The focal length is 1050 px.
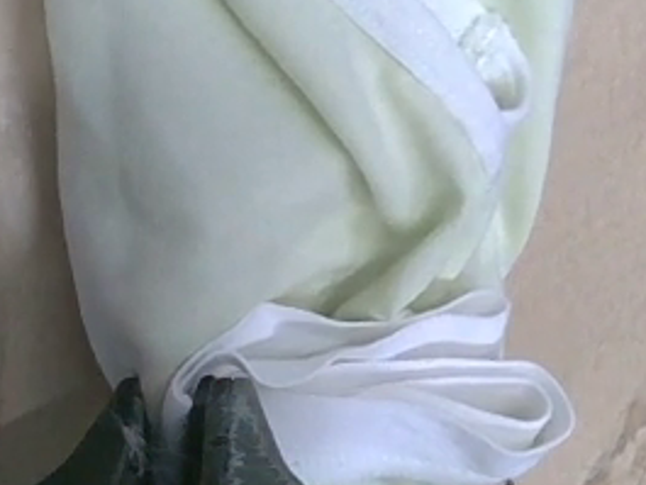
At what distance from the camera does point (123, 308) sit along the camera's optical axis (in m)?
0.144

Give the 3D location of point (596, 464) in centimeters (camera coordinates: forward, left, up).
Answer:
(23.4, -5.9, -4.8)

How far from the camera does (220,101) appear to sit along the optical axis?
0.142m

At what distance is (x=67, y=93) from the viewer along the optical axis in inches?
5.24

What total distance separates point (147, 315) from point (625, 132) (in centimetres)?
10.6

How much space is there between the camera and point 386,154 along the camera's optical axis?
0.154 metres

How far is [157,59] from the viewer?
13.7 cm

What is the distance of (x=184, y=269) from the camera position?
0.476 feet

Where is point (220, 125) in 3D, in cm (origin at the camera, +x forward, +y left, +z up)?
(14.3, 1.4, 1.6)

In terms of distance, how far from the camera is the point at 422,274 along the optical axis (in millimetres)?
164

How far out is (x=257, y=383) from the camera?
0.152m

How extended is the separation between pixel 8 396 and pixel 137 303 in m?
0.023

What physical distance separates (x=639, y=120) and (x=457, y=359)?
0.224 feet

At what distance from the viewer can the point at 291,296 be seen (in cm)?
15.4

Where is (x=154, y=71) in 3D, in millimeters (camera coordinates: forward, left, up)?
(138, 23, 23)

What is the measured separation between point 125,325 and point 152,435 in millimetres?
27
